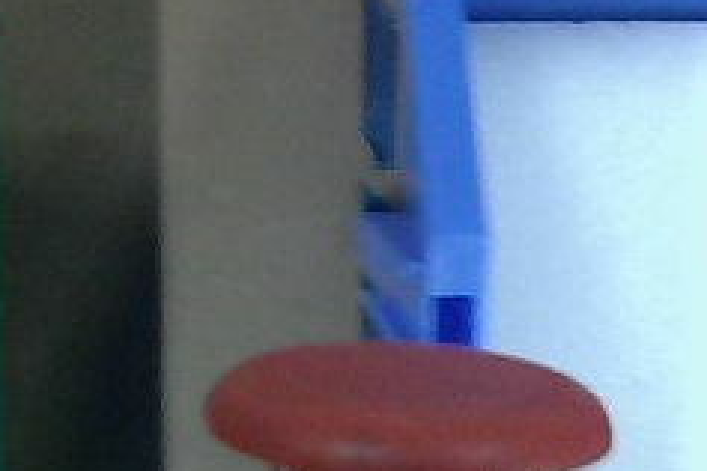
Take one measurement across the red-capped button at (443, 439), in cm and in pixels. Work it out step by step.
Actual size ≈ 4.0 cm
Edges: (209, 427), (608, 448)
Size in pixels = √((608 - 209)² + (448 - 427)²) = 400 px
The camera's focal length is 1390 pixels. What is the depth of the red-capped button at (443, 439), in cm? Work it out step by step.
Depth = focal length × actual size / size in pixels = 1390 × 4.0 / 400 = 13.9 cm
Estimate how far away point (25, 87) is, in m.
0.39
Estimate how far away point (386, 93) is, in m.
0.39
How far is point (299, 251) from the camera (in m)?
0.40
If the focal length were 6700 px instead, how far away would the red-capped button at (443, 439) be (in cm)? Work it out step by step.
Depth = focal length × actual size / size in pixels = 6700 × 4.0 / 400 = 67.0 cm
